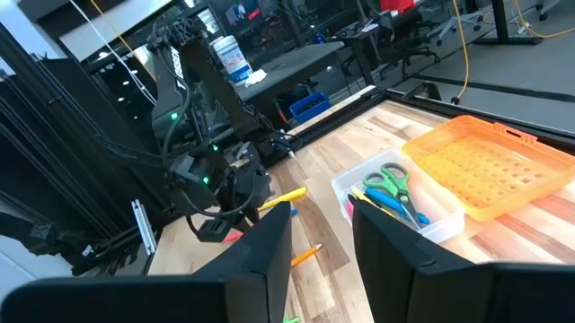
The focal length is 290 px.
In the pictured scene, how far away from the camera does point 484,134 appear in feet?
1.51

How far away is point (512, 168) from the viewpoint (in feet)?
1.29

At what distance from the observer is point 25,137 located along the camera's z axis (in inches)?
88.22

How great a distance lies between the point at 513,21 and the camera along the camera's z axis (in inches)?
115.71

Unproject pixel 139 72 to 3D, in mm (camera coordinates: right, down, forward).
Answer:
(-1721, -994, 3226)

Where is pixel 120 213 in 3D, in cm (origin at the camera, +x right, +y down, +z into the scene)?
(-161.3, 48.9, 269.3)

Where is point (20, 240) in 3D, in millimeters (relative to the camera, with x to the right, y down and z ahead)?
(-708, 208, 744)

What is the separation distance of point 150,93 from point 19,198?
154.9 centimetres

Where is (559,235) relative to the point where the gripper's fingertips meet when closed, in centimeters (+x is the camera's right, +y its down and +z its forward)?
(26.6, 5.9, 19.0)

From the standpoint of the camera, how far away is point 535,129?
418 millimetres

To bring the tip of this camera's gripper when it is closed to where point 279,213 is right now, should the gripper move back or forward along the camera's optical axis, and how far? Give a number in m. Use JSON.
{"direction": "back", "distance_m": 0.018}

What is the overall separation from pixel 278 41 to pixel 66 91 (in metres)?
2.18

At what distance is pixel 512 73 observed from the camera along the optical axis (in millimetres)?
2334

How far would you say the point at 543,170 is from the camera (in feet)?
1.19

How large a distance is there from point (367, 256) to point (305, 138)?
73.7 cm

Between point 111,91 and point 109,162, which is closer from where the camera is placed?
point 109,162

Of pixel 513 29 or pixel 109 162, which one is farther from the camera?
pixel 513 29

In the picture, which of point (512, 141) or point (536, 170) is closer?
point (536, 170)

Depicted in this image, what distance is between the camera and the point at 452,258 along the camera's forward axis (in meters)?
0.06

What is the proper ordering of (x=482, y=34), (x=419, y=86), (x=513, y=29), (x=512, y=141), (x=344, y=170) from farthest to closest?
1. (x=482, y=34)
2. (x=513, y=29)
3. (x=419, y=86)
4. (x=344, y=170)
5. (x=512, y=141)

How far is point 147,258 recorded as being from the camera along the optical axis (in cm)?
69.6

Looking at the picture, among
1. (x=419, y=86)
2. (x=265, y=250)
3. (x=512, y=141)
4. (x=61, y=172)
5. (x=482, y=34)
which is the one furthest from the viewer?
(x=482, y=34)

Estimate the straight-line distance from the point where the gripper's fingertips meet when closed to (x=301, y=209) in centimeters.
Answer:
45.9

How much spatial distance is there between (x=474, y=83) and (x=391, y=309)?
294.5 cm

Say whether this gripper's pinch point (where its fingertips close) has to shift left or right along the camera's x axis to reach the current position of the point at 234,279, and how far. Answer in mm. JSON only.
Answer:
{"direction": "left", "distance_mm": 18}

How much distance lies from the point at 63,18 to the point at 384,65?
356.0 cm

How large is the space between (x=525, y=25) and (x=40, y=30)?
480.8 cm
